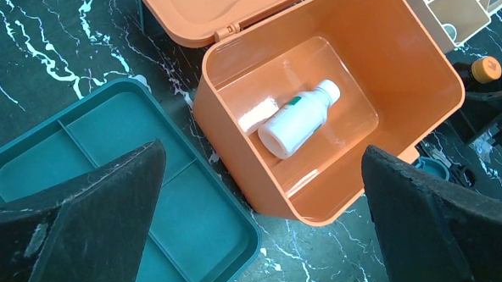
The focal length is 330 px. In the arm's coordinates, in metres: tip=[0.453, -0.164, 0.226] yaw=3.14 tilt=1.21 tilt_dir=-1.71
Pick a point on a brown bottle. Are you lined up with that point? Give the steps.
Brown bottle: pixel (485, 70)
Going straight down, the gripper lands at: (197, 188)
Offset right in the image ≈ 0.300 m
Offset up in the image ≈ 0.130 m
Image right, in the arm's axes = (cos(yaw), sin(yaw)) = (cos(3.14), sin(3.14)) = (-1.000, 0.002)
Image up, in the arm's axes = (-sin(yaw), cos(yaw)) = (-0.002, -1.000)
Move = offset right × image right + offset up × image up = 0.300 × (-1.000, 0.002) + 0.130 × (-0.002, -1.000) = (-0.300, -0.129) m
Goal = tip + move = (0.453, -0.164) + (-0.300, -0.129) = (0.153, -0.293) m
Distance to move = √((-0.300)² + (-0.129)²) = 0.327 m
Lined up (within 0.02 m)? 0.327 ≥ 0.02, so no
